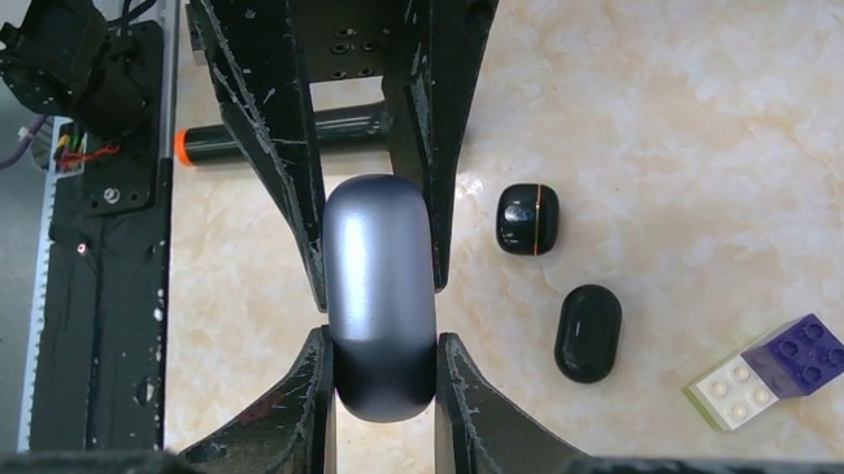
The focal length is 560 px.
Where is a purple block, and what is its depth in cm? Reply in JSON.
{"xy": [800, 357], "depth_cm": 29.2}
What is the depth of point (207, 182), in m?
0.493
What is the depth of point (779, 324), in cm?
36.8
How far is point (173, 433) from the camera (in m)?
0.437
